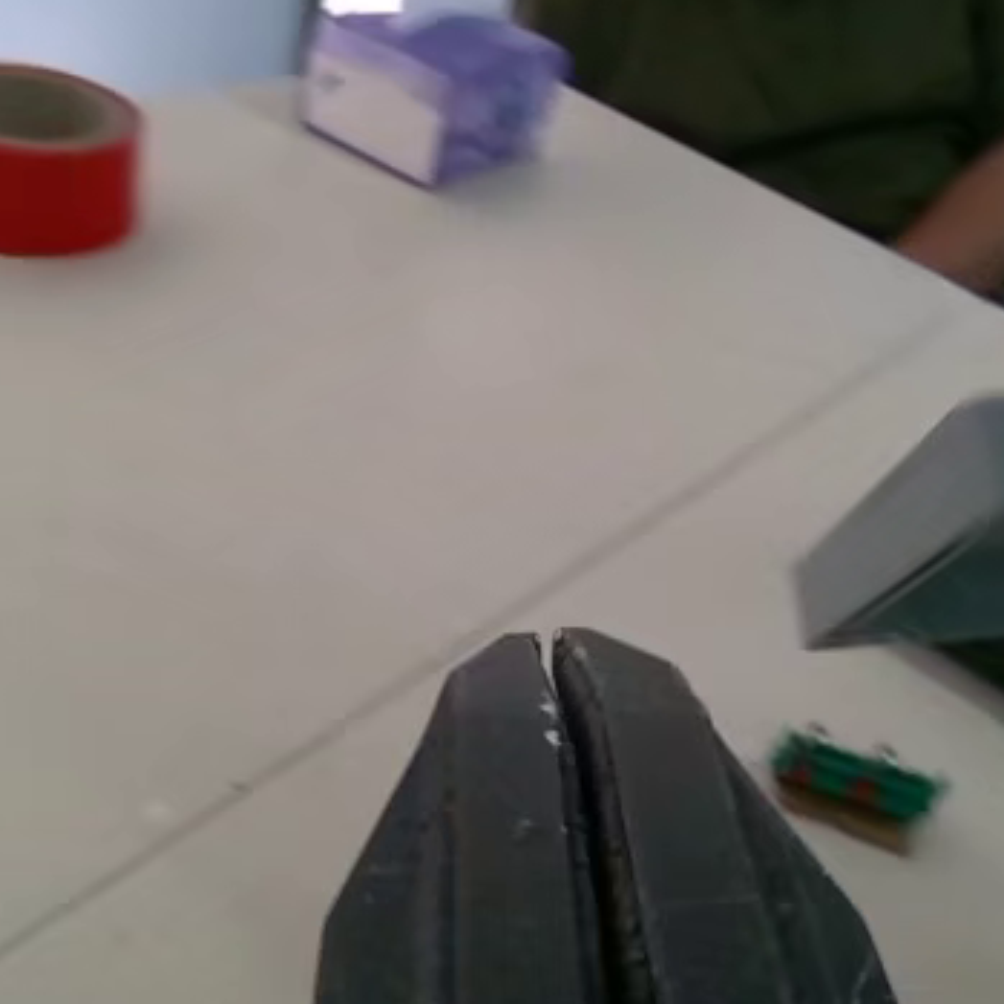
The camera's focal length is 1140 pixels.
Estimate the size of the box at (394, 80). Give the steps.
Physical size ~ 15.2 cm
Opposite edges: (313, 53), (545, 130)
Size in the image = sqrt((545 - 313)**2 + (130 - 53)**2) = 244 px
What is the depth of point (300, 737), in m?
0.316
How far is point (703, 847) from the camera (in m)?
0.066
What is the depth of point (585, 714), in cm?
7.8
